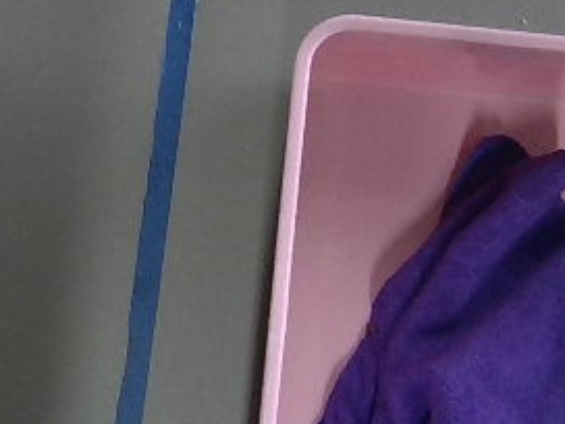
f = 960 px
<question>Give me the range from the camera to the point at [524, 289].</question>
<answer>Maybe 13.5 inches.</answer>
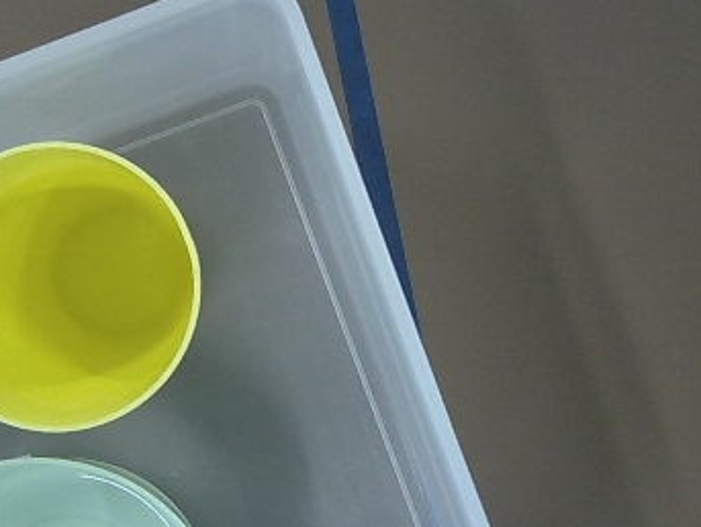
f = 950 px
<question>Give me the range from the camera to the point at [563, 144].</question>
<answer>Maybe 13.3 inches.</answer>
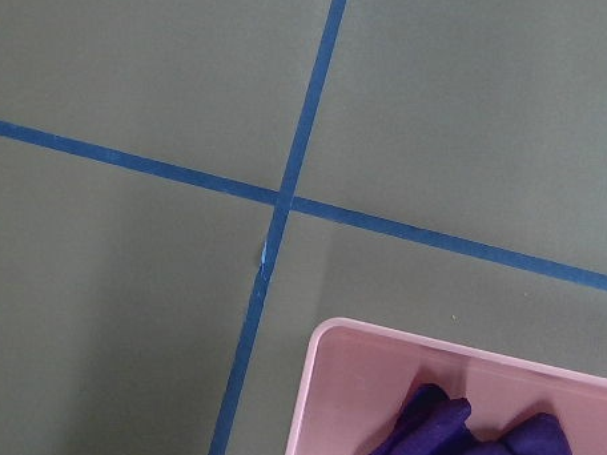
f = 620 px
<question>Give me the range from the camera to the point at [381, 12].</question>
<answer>Maybe 17.1 inches.</answer>
